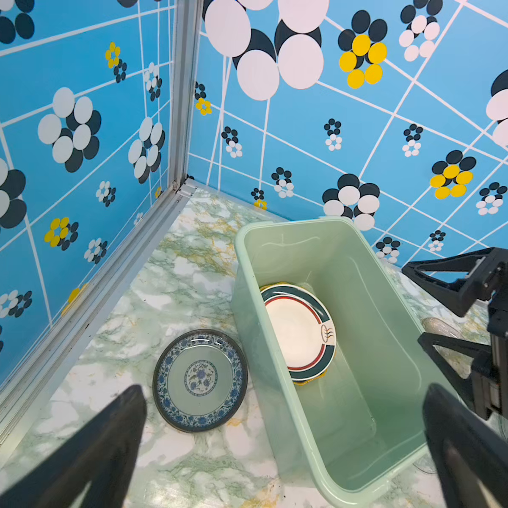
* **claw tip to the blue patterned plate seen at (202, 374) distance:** 0.45 m
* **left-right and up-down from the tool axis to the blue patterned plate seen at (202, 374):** left by 0.13 m, down by 0.33 m
